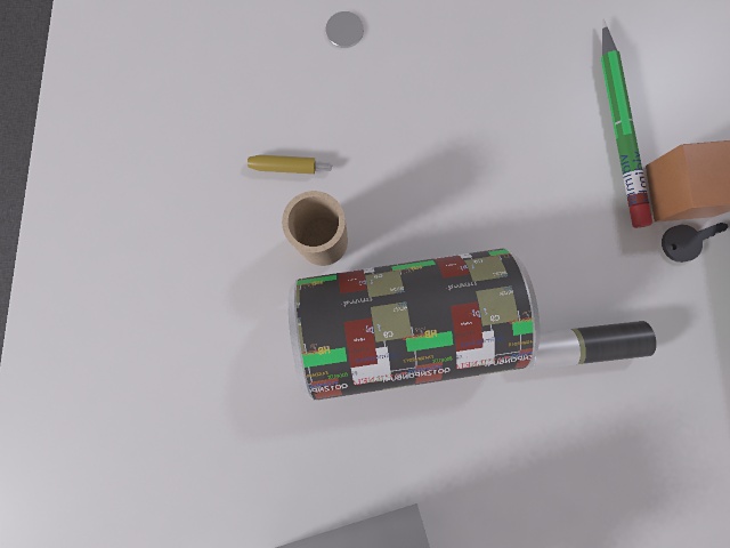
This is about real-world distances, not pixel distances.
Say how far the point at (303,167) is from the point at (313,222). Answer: 1.4 in
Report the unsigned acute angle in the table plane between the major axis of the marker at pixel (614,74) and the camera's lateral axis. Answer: 83°
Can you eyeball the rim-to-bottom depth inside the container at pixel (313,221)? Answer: 1.9 in
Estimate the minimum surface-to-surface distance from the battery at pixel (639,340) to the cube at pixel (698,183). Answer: 2.5 in
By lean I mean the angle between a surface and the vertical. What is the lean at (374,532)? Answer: 0°
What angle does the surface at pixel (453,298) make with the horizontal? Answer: 15°
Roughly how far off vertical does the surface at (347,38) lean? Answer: 90°
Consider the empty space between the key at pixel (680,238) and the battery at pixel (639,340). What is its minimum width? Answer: 1.8 in
